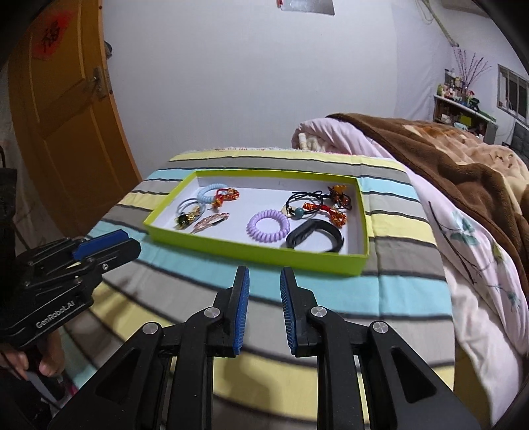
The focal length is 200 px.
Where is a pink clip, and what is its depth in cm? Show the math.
Position in the image: (212, 221)
Opposite edges: (193, 228), (228, 213)
Size in the image = sqrt((228 - 193)**2 + (228 - 213)**2) = 38 px
Physical size ~ 5.4 cm
Depth = focal length * physical size / size in the image = 200 * 5.4 / 38 = 28.4 cm
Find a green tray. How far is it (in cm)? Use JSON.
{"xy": [258, 249], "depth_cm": 20.3}
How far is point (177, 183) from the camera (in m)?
0.40
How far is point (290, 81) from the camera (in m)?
1.09
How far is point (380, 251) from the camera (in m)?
0.21
